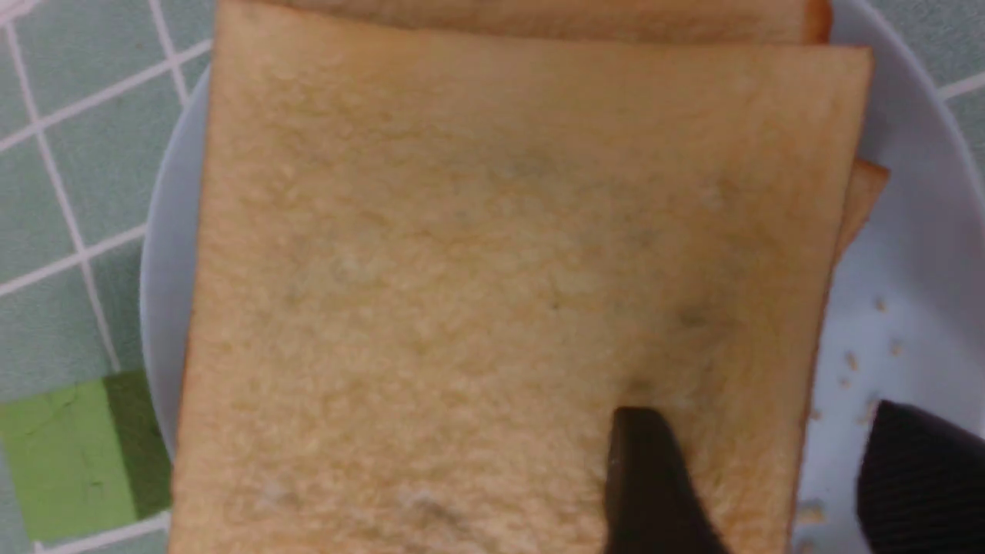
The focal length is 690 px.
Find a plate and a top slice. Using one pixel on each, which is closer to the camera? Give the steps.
Plate: at (908, 254), depth ≈ 13.9 cm
Top slice: at (500, 270), depth ≈ 11.1 cm
Compare the depths: 11.1 < 13.9
Closer to the camera: top slice
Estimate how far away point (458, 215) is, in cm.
11.2
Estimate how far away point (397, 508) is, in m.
0.115
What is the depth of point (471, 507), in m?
0.113
